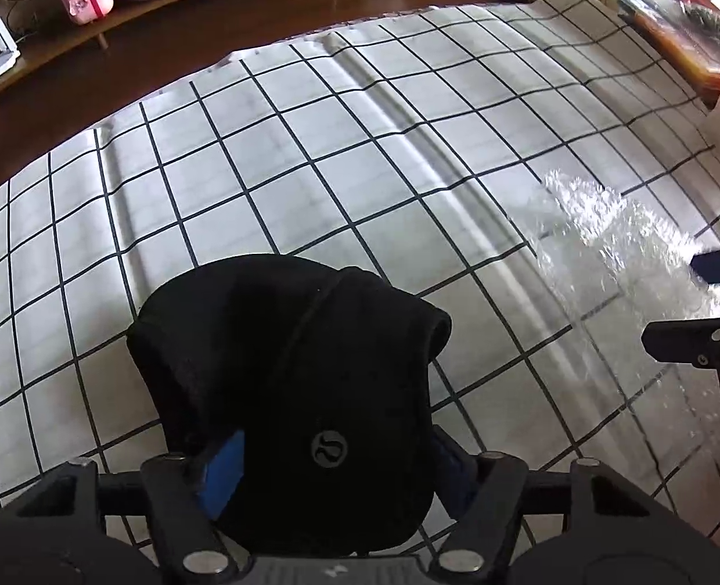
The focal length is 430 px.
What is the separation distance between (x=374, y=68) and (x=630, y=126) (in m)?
0.19

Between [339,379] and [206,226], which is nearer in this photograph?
[339,379]

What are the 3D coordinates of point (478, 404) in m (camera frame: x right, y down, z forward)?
(0.051, 0.047, 0.178)

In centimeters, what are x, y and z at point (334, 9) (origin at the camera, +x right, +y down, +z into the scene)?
(-6.6, -92.0, 119.1)

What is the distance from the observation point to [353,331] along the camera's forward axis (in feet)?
0.51

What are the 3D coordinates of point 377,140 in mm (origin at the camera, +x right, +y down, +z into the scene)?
(11, -88, 242)

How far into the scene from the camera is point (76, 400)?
0.17 meters

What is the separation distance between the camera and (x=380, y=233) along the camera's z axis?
0.21 m

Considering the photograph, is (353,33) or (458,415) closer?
(458,415)

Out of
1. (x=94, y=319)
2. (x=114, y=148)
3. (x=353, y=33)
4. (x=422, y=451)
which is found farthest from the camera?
(x=353, y=33)

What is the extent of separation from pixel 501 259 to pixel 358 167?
0.297ft

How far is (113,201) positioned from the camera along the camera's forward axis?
22.4cm

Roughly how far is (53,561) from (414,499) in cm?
11.5

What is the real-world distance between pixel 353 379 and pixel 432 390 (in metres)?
0.05

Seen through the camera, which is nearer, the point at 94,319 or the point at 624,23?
the point at 94,319

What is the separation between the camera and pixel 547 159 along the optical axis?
0.792 feet

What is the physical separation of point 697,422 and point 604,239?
114 millimetres

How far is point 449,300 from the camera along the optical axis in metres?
0.20

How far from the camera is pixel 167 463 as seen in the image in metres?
0.09

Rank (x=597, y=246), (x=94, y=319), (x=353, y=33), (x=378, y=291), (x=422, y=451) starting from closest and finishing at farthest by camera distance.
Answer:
1. (x=422, y=451)
2. (x=378, y=291)
3. (x=94, y=319)
4. (x=597, y=246)
5. (x=353, y=33)

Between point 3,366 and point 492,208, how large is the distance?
28.2 centimetres

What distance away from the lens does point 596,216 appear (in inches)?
8.81

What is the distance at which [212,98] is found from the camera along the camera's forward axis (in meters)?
0.26
